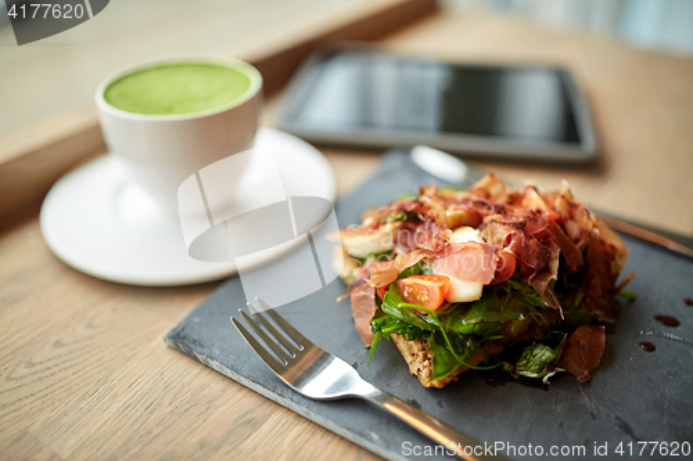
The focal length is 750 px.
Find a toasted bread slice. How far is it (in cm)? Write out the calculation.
Pixel: (424, 360)
Opposite edges: (390, 337), (462, 373)
Apparent size = sqrt((462 - 390)**2 + (373 - 337)**2) = 80 px
True size ~ 3.5 cm
Distance = focal length * true size / apparent size = 750 * 3.5 / 80 = 32.8 cm
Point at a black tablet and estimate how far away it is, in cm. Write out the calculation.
Pixel: (438, 107)
Opposite edges: (286, 93), (588, 118)
Apparent size = sqrt((588 - 286)**2 + (118 - 93)**2) = 303 px
True size ~ 22.4 cm
Distance = focal length * true size / apparent size = 750 * 22.4 / 303 = 55.4 cm
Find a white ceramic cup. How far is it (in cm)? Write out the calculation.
Pixel: (180, 133)
Opposite edges: (111, 154), (259, 108)
Apparent size = sqrt((259 - 111)**2 + (154 - 108)**2) = 155 px
True size ~ 8.2 cm
Distance = focal length * true size / apparent size = 750 * 8.2 / 155 = 39.7 cm
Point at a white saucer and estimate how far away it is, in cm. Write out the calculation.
Pixel: (146, 229)
Opposite edges: (49, 242), (331, 173)
Apparent size = sqrt((331 - 49)**2 + (242 - 173)**2) = 290 px
True size ~ 16.3 cm
Distance = focal length * true size / apparent size = 750 * 16.3 / 290 = 42.2 cm
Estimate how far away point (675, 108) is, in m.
0.595
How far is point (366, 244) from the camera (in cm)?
37.7
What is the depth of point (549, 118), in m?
0.536
